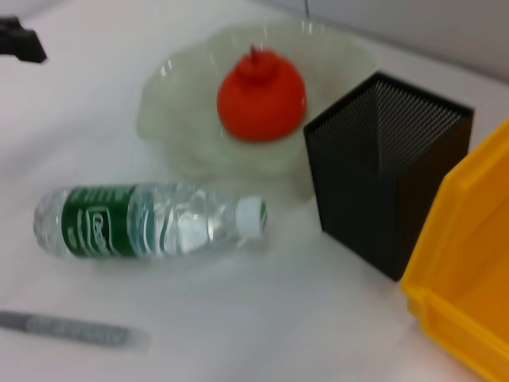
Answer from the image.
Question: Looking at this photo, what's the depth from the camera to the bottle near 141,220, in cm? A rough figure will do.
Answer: approximately 36 cm

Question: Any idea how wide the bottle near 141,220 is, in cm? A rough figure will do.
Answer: approximately 6 cm

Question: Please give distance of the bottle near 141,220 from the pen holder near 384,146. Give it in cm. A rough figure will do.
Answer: approximately 19 cm

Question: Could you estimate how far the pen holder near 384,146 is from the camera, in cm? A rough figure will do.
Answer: approximately 36 cm

